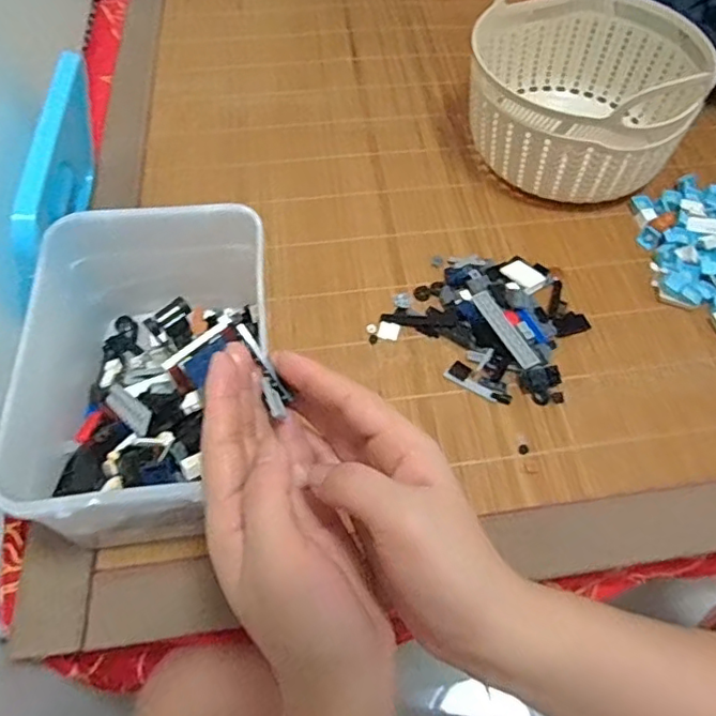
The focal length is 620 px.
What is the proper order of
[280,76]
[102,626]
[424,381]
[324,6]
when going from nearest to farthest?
1. [102,626]
2. [424,381]
3. [280,76]
4. [324,6]

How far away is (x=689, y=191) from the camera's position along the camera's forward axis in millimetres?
604

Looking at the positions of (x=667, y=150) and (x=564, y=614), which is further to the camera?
(x=667, y=150)

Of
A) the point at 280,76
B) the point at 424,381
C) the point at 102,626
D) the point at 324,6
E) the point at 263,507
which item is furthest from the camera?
the point at 324,6

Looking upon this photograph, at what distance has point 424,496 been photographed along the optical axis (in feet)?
0.875

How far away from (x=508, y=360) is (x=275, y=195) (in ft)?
0.935

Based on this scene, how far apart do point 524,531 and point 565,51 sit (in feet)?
1.720

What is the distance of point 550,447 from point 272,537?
28.6 cm

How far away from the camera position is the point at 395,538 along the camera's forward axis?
25.7 centimetres

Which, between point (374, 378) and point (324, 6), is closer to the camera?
point (374, 378)

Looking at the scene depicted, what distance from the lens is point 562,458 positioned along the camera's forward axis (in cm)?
47.2

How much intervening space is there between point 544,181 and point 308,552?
0.441m

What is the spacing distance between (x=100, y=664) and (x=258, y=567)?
29.1 centimetres

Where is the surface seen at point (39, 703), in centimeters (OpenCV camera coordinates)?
(-20.0, 21.5, 42.9)

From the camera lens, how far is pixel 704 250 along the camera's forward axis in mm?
558

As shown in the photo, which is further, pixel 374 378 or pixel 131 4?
pixel 131 4

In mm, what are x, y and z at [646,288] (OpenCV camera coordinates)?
(266, -65, 551)

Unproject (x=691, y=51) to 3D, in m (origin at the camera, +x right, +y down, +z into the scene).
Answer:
(0.334, -0.305, 0.569)

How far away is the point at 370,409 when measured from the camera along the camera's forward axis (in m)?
0.292

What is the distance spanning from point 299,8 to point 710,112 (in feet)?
1.762

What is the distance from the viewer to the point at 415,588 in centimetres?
25.5

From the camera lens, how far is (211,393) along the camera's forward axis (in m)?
0.292

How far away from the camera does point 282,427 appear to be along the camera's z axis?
1.076 feet
